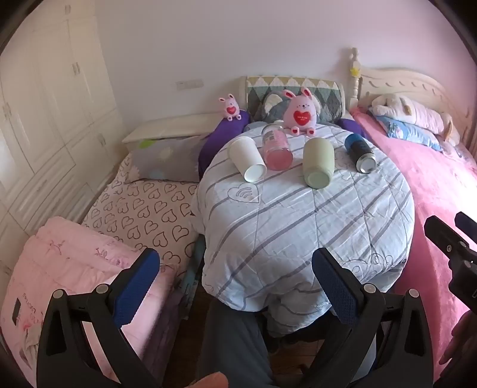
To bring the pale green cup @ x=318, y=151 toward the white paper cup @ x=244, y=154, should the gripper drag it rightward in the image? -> No
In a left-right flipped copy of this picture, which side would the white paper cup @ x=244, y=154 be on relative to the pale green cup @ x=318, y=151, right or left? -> Right
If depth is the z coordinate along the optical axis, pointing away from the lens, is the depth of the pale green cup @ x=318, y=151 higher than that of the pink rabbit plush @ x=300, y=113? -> No
